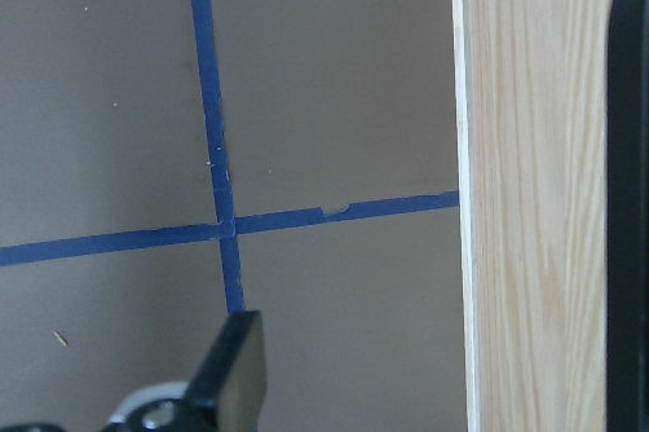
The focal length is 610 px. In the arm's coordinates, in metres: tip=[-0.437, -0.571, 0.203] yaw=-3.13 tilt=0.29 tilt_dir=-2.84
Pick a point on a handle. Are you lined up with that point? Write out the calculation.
Handle: at (638, 263)
Spot straight below the gripper: (334, 209)
Error right in the image ~ 0.027 m
Error up in the image ~ 0.026 m (measured in the arm's xy plane; from this camera angle, the point appears below the landing spot)
Image right, in the arm's axes = (cos(yaw), sin(yaw)) = (cos(-3.13), sin(-3.13)) = (-1.000, -0.012)
Image up, in the arm's axes = (-sin(yaw), cos(yaw)) = (0.012, -1.000)
Move = error right * image right + error up * image up = 0.027 * (-1.000, -0.012) + 0.026 * (0.012, -1.000) = (-0.027, -0.026) m
New position = tip + move = (-0.437, -0.571) + (-0.027, -0.026) = (-0.464, -0.597) m
Distance to move = sqrt((-0.027)**2 + (-0.026)**2) = 0.037 m
Lined up (within 0.02 m)? 0.037 >= 0.02, so no
